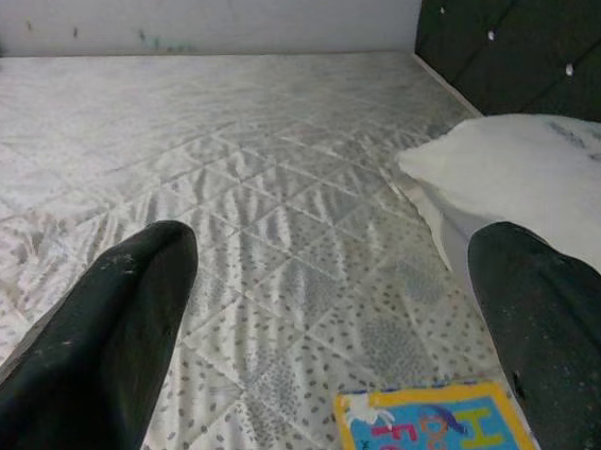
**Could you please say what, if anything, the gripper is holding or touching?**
It doesn't appear to hold anything.

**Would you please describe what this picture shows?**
Two dark gripper fingers reach over a pale, quilted bed surface with a spotted pattern, with a white pillow and a dark padded panel at the right and a colourful, yellow-bordered book-like item at the bottom.

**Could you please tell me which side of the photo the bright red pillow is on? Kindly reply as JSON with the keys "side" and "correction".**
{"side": "right", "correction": "The pillow is white, not bright red."}

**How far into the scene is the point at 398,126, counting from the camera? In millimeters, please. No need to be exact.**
Approximately 922 millimetres

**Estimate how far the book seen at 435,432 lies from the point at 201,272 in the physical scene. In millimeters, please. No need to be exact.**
Approximately 334 millimetres

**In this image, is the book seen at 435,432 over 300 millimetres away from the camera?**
Yes

